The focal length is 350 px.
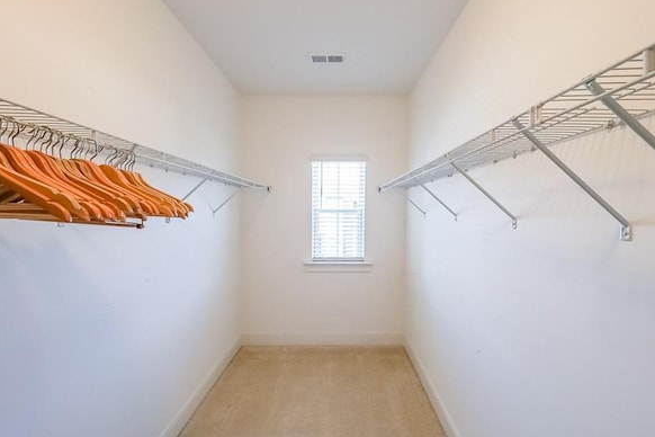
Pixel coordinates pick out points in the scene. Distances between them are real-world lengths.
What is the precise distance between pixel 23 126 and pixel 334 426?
240 cm

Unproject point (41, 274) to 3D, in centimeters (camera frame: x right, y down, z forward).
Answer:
(-104, 20, 131)

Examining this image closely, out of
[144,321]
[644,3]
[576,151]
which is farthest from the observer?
[144,321]

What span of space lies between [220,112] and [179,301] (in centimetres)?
171

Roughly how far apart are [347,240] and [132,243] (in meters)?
2.39

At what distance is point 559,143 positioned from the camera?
119 centimetres

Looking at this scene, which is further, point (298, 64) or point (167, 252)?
point (298, 64)

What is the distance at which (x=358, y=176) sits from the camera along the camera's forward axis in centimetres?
385

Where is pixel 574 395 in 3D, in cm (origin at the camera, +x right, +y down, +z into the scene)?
(80, 57, 110)

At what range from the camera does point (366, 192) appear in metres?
3.83

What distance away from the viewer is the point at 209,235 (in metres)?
2.93

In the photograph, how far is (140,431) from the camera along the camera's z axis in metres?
1.92

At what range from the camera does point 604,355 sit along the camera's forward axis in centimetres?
98

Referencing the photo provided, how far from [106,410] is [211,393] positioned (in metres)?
1.33

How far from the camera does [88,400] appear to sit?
1.54m

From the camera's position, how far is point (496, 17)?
5.58 feet

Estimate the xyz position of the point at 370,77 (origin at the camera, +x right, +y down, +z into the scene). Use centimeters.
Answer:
(40, -131, 322)

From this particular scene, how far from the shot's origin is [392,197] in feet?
12.5

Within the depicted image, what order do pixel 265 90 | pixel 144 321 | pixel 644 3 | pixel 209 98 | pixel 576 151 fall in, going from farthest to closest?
pixel 265 90, pixel 209 98, pixel 144 321, pixel 576 151, pixel 644 3

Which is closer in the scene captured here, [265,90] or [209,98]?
[209,98]

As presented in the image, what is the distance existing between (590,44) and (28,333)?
2.08m

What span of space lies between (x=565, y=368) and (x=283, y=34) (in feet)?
8.21

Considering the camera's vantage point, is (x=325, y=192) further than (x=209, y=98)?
Yes
